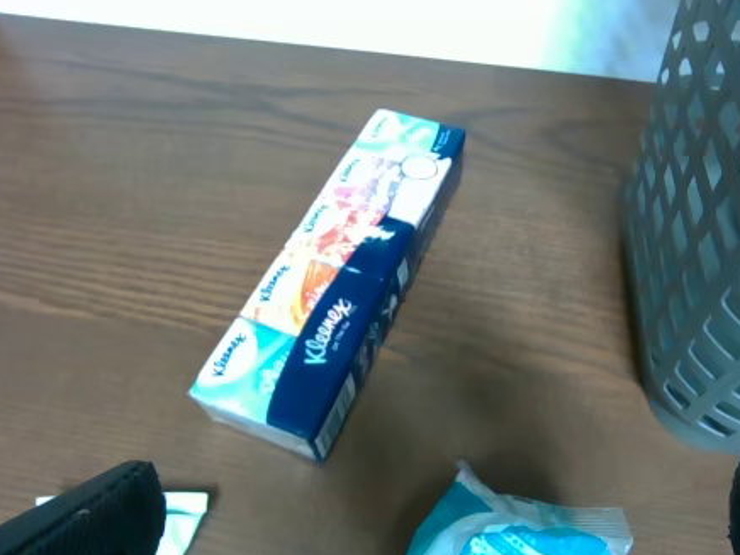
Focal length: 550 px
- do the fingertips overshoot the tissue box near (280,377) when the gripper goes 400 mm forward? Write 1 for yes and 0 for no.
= 1
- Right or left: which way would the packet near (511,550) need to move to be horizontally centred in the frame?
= left
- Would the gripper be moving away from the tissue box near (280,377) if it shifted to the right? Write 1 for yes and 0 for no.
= 1
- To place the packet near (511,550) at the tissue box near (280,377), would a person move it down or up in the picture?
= up
